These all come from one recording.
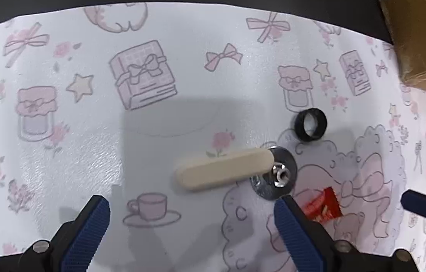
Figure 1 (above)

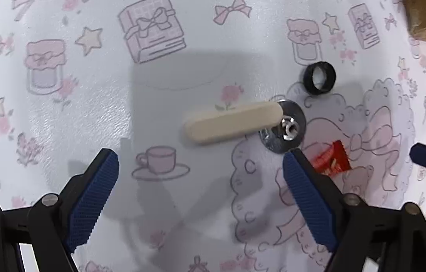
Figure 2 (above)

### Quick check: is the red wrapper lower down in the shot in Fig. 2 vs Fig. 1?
no

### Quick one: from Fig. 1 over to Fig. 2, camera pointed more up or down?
down

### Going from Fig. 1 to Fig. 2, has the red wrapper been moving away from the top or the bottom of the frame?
the bottom

